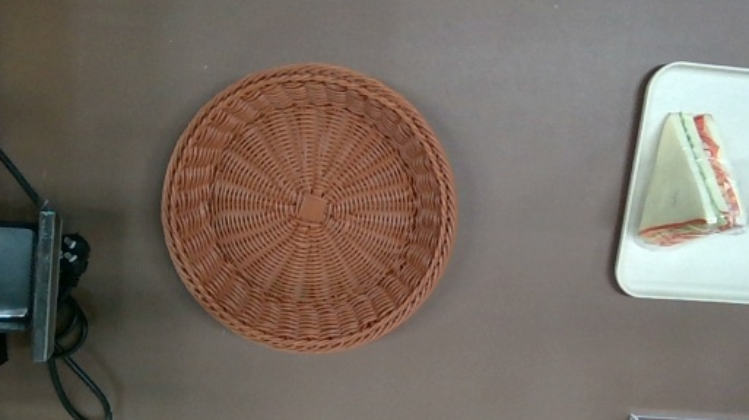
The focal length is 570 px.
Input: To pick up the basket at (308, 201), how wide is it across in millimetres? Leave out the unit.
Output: 290
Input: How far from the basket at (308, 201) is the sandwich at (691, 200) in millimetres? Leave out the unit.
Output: 389
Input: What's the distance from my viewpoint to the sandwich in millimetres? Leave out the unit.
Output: 563
